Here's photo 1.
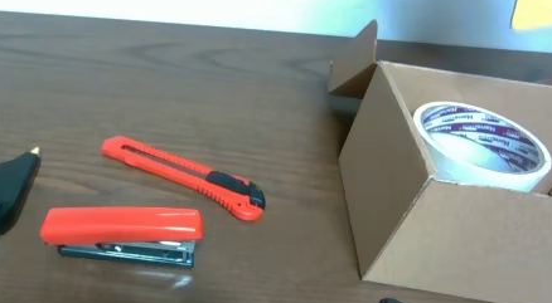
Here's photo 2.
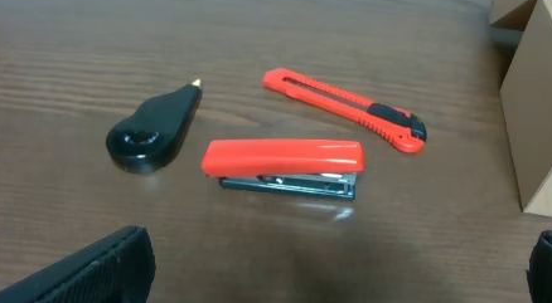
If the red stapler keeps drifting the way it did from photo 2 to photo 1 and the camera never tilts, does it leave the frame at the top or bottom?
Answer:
bottom
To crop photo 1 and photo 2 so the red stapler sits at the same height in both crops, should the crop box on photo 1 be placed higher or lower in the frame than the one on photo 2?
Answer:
lower
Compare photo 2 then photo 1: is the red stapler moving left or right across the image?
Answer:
left
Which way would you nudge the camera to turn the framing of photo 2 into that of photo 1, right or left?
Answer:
right
